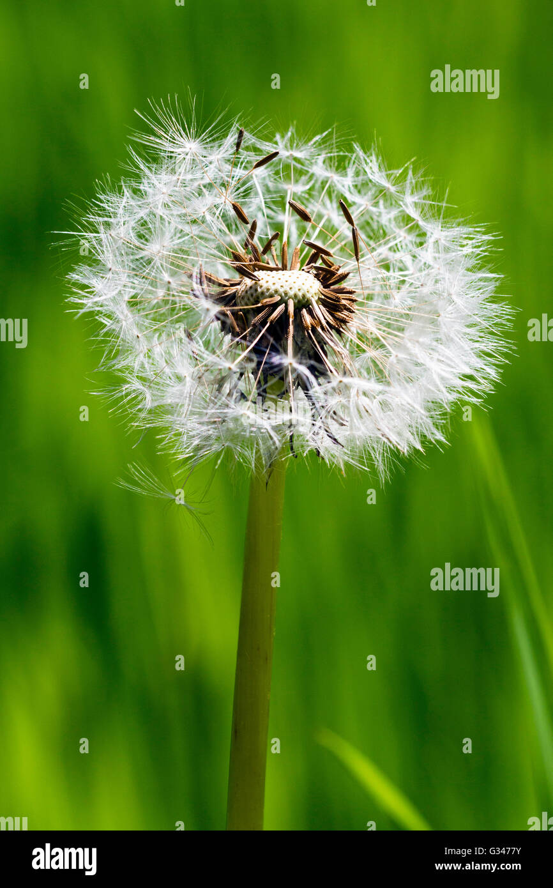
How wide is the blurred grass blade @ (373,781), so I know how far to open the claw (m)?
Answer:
Something like 0.003 metres.
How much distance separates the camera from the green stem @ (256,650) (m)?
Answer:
Close to 0.099 metres.
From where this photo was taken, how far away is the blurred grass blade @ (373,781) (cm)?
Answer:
It's roughly 12.0 centimetres from the lens.
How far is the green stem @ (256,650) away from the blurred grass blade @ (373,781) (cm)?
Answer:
Somewhere around 3.2 centimetres.
